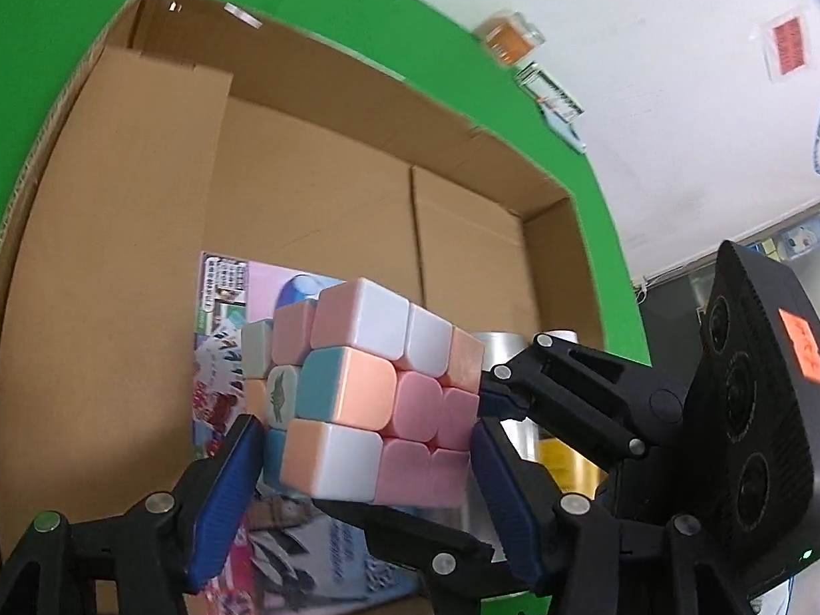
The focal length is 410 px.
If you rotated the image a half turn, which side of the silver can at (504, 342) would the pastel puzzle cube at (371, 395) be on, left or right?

right

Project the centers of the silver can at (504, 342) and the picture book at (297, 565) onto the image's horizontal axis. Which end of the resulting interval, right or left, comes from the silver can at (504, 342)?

right

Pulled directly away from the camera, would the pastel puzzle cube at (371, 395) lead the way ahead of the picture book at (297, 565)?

no

